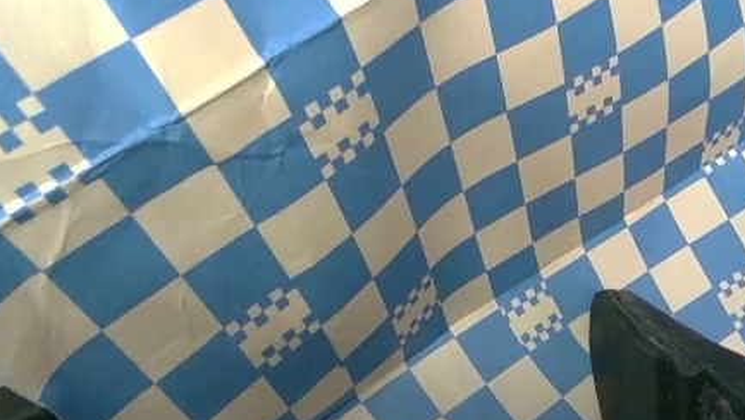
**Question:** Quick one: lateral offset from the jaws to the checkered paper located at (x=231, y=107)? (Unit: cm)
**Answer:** About 2.0 centimetres left, I think.

